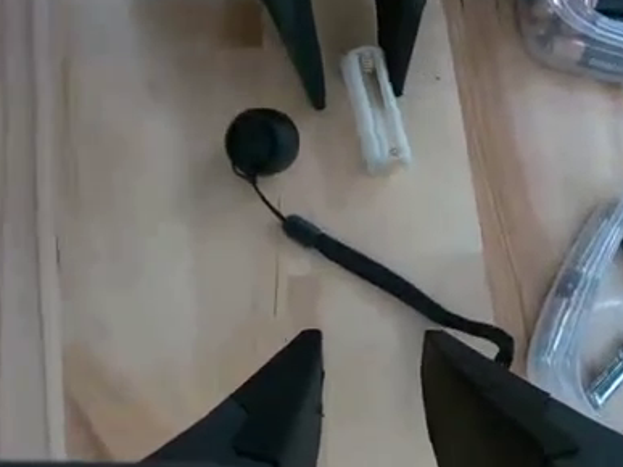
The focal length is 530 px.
### To tow the black cap at [261, 139] over to the lanyard at [379, 281], which way should the robot drag it, left or right?
right

### Nudge the lanyard at [379, 281] a little leftward in the picture: are the black cap at [261, 139] and the lanyard at [379, 281] then further apart or closer together?
closer together

